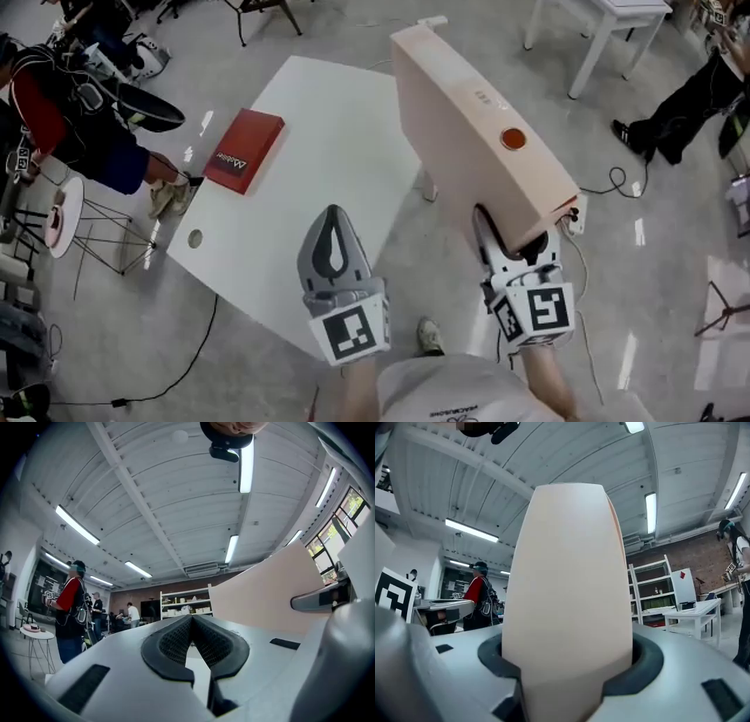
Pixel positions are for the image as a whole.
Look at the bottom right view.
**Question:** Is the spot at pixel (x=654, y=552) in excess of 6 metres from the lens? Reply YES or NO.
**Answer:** NO

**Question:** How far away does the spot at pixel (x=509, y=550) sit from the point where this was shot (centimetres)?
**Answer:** Around 336.2 centimetres.

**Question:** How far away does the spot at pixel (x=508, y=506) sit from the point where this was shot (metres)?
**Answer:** Maybe 1.755 metres.

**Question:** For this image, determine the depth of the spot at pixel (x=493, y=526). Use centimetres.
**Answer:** Approximately 224.0 centimetres.

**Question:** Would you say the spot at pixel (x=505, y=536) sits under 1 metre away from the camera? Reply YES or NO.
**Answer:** NO

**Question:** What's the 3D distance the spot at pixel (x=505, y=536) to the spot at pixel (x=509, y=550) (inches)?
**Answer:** It's about 30.4 inches.

